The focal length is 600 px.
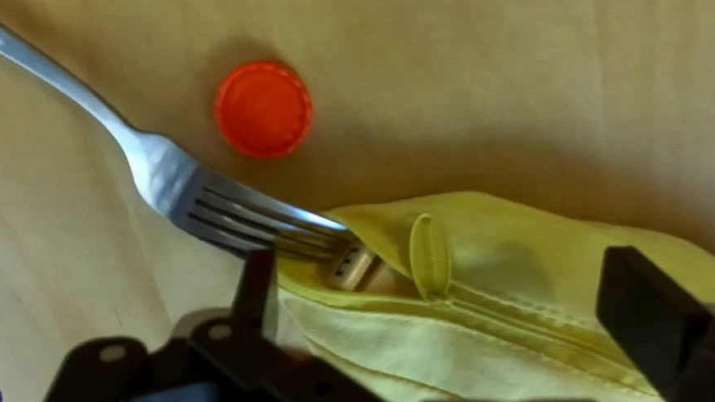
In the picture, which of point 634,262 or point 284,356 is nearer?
point 284,356

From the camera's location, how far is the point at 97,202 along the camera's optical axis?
21.7 centimetres

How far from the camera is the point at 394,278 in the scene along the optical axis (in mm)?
195

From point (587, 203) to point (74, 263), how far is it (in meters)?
0.188

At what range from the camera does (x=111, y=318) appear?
236 millimetres

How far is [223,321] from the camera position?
116mm

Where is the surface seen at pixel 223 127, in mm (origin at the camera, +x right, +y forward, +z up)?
(-44, 196, 24)

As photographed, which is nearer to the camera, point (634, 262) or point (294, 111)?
point (634, 262)

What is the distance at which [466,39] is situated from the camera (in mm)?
187

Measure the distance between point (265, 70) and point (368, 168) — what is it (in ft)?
0.155

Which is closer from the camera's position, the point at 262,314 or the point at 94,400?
the point at 94,400

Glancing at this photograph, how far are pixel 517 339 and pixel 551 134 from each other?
6.6cm

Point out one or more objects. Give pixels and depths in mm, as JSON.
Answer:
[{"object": "yellow pencil case", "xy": [505, 256], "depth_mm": 188}, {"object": "red disc", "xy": [263, 109], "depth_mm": 195}, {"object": "silvery fork", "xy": [47, 71], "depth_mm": 195}]

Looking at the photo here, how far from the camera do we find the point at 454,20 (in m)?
0.185

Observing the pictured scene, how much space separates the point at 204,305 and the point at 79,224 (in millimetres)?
56

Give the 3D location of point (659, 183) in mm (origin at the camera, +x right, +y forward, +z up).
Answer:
(98, 201, 6)

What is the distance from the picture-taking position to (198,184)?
0.649 feet

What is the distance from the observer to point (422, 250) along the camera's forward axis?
0.188 m
